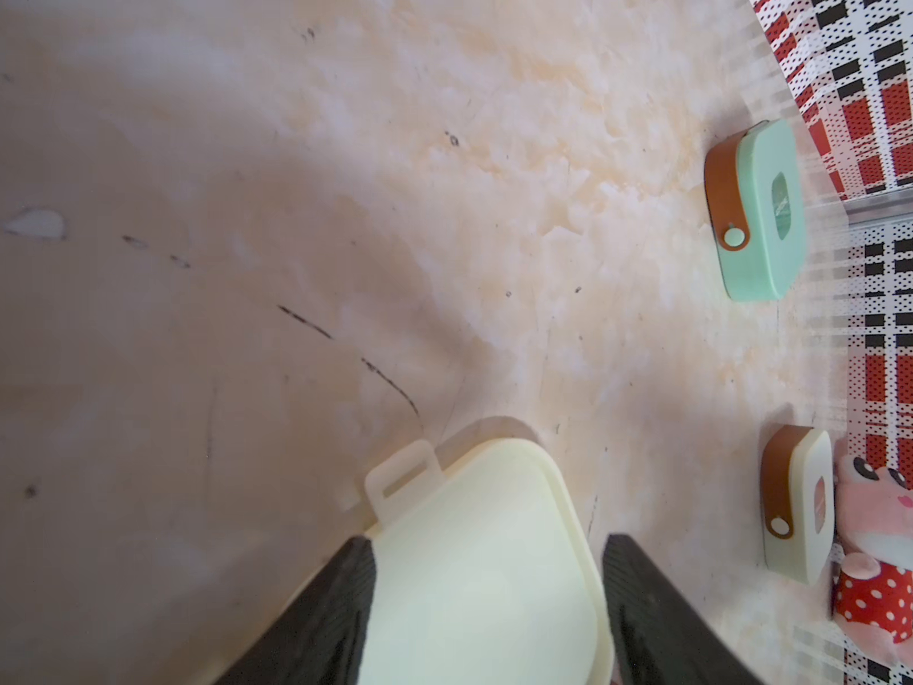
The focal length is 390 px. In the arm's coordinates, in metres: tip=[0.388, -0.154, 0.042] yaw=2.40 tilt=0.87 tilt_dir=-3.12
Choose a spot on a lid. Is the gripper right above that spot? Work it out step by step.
Lid: pixel (487, 607)
Spot straight below the gripper: (428, 524)
Offset right in the picture ≈ 0.024 m
Offset up in the picture ≈ -0.031 m
Picture right, in the arm's axes = (cos(yaw), sin(yaw)) = (cos(2.40), sin(2.40)) = (-0.737, 0.675)
Picture up, in the arm's axes = (-sin(yaw), cos(yaw)) = (-0.675, -0.737)
Move = offset right * picture right + offset up * picture up = 0.024 * (-0.737, 0.675) + (-0.031) * (-0.675, -0.737) = (0.003, 0.039) m
New position = tip + move = (0.388, -0.154) + (0.003, 0.039) = (0.391, -0.115) m
Length of the move = sqrt(0.003^2 + 0.039^2) = 0.039 m
Lined up (within 0.02 m)? 0.039 >= 0.02, so no
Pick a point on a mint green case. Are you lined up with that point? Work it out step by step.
Mint green case: pixel (760, 269)
Spot straight below the gripper: (428, 524)
Offset right in the picture ≈ 0.230 m
Offset up in the picture ≈ 0.104 m
Picture right, in the arm's axes = (cos(yaw), sin(yaw)) = (cos(2.40), sin(2.40)) = (-0.737, 0.675)
Picture up, in the arm's axes = (-sin(yaw), cos(yaw)) = (-0.675, -0.737)
Move = offset right * picture right + offset up * picture up = 0.230 * (-0.737, 0.675) + 0.104 * (-0.675, -0.737) = (-0.240, 0.079) m
New position = tip + move = (0.388, -0.154) + (-0.240, 0.079) = (0.148, -0.075) m
Length of the move = sqrt((-0.240)^2 + 0.079^2) = 0.253 m
Lined up (within 0.02 m)? 0.253 >= 0.02, so no
